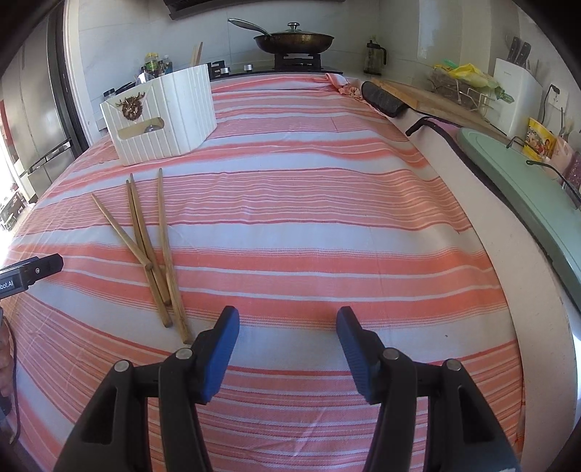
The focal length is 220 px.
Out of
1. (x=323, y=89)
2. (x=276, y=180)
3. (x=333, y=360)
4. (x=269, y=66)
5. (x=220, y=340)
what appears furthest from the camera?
(x=269, y=66)

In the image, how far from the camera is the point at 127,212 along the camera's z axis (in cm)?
19.7

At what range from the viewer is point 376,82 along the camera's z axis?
1.230 ft

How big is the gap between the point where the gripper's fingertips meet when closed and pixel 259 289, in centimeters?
2.4

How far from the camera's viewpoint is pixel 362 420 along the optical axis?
0.273 ft

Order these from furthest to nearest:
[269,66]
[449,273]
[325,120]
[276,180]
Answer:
[269,66] > [325,120] > [276,180] > [449,273]

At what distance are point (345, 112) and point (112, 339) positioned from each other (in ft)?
1.520

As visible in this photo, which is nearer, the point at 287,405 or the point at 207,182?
the point at 287,405

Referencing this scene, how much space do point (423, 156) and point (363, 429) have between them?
11.74 inches

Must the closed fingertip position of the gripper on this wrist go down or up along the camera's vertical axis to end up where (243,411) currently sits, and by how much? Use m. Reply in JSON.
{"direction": "down", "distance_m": 0.044}

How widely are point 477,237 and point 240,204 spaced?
0.706 ft

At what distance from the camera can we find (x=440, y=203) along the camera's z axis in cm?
17.8

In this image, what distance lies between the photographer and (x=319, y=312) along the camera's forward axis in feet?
0.413

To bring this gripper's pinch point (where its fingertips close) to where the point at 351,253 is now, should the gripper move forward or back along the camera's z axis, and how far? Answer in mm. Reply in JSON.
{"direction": "forward", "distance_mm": 22}

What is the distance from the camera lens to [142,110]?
0.210 m

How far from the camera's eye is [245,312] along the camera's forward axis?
0.419ft

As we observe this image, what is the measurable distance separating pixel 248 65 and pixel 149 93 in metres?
0.604

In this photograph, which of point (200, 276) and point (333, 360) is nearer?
point (333, 360)

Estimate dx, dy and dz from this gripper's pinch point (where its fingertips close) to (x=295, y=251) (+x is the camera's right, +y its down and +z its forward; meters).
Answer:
(0.005, -0.037, 0.026)

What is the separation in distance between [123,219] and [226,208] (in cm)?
12.2

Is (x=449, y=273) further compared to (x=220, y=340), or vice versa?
(x=449, y=273)

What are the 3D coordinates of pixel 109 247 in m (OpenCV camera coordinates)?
(-0.170, -0.004, 0.165)

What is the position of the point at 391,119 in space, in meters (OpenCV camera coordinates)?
(0.187, -0.235, 0.315)

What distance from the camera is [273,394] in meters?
0.096

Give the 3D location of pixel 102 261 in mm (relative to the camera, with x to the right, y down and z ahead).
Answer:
(-169, 9, 154)

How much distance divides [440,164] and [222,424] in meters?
0.298

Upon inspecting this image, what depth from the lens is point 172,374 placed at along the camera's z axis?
61mm
